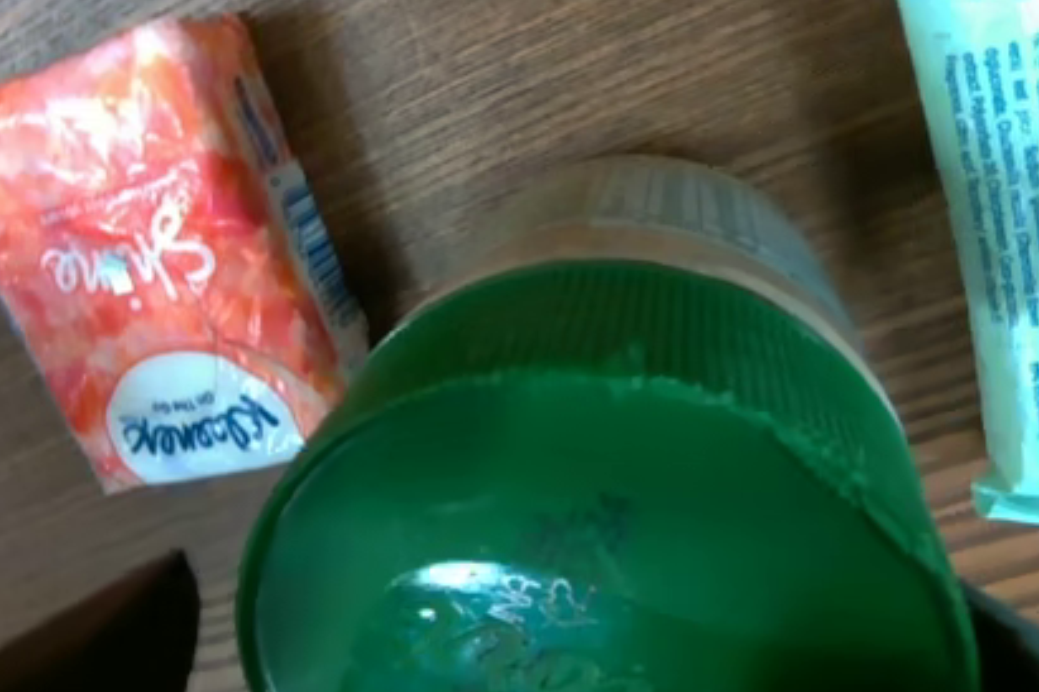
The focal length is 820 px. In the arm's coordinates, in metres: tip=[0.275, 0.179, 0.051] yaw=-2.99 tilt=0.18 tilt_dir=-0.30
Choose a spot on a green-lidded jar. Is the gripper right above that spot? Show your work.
Green-lidded jar: pixel (600, 529)
Spot straight below the gripper: (541, 598)
Error right in the picture: about 0.008 m
Error up in the picture: about 0.025 m
Picture right, in the arm's axes = (cos(yaw), sin(yaw)) = (cos(-2.99), sin(-2.99)) = (-0.989, -0.151)
Picture up, in the arm's axes = (-sin(yaw), cos(yaw)) = (0.151, -0.989)
Move = error right * picture right + error up * picture up = 0.008 * (-0.989, -0.151) + 0.025 * (0.151, -0.989) = (-0.004, -0.026) m
Target = tip + move = (0.275, 0.179) + (-0.004, -0.026) = (0.271, 0.153) m
Length of the move = sqrt((-0.004)^2 + (-0.026)^2) = 0.026 m
Lined up (within 0.02 m)? 0.026 >= 0.02, so no
